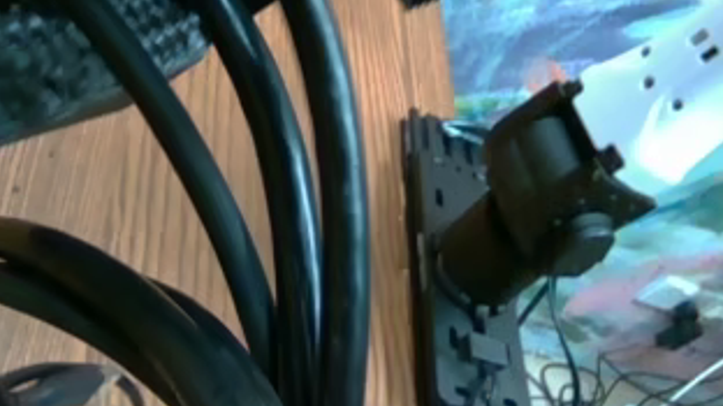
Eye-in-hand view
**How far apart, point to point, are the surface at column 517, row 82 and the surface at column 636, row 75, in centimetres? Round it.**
The distance is about 76cm.

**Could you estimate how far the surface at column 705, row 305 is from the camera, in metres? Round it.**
The surface at column 705, row 305 sits about 1.65m away.

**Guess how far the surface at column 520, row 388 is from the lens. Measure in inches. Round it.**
It's roughly 19in from the lens.

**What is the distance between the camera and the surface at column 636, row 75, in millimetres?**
Roughly 383mm from the viewpoint.

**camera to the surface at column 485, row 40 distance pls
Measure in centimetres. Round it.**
It's roughly 107cm from the lens.

